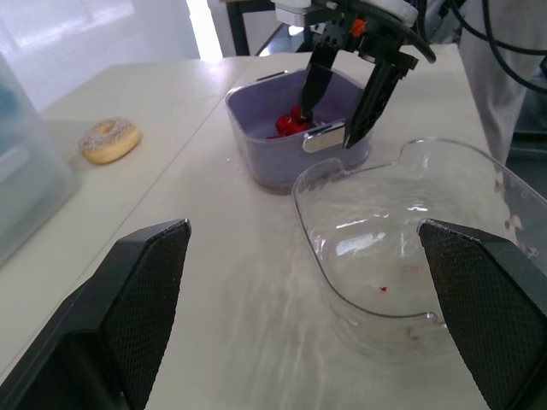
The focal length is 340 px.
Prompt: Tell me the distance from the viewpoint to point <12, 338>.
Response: 27.9 centimetres

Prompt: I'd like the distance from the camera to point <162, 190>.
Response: 40.6 centimetres

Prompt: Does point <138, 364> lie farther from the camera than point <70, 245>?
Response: No

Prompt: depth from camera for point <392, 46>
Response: 24.7 centimetres

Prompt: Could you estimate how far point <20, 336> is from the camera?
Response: 28.1 centimetres

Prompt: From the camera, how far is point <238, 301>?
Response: 27.3 centimetres

